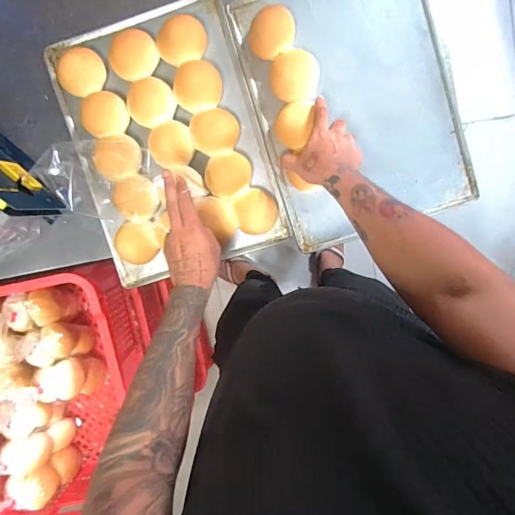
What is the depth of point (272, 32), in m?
0.618
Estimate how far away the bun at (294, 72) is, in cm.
64.3
